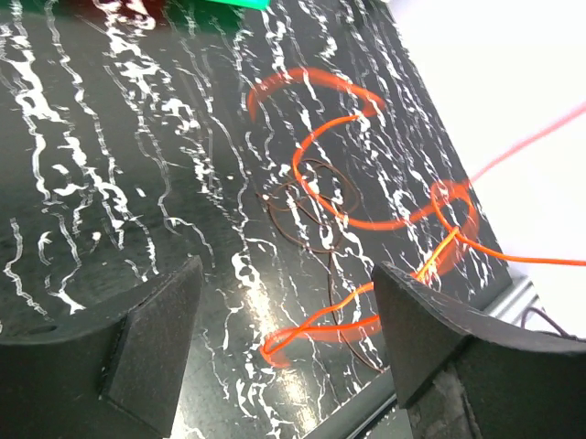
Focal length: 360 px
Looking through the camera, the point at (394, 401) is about 44.6 cm away.
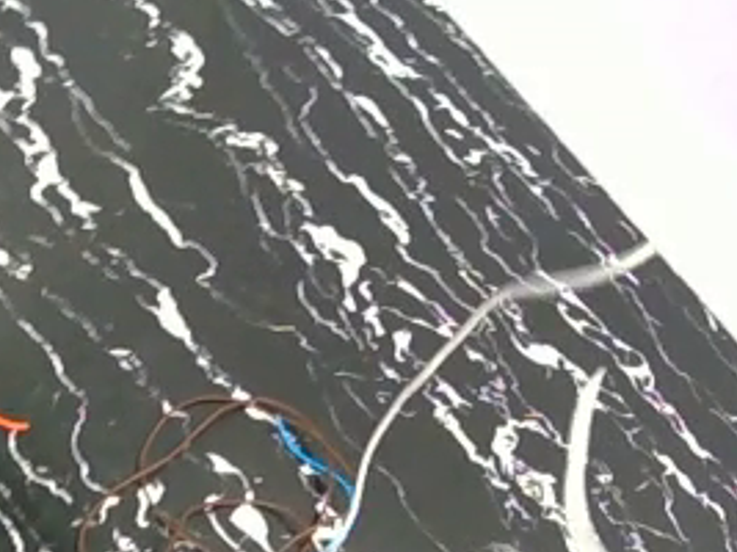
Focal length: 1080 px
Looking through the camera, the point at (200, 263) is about 54.6 cm away.
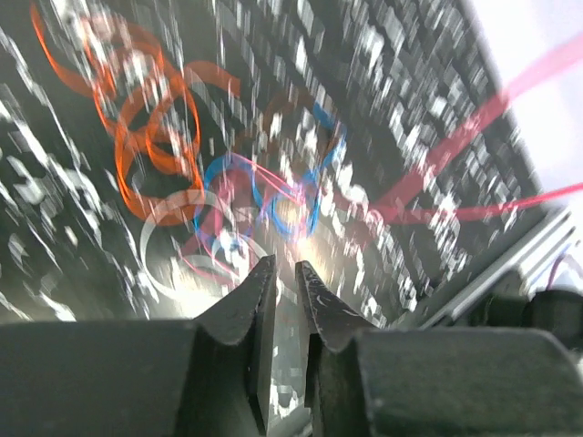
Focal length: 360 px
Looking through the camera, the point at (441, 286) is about 50.1 cm away.
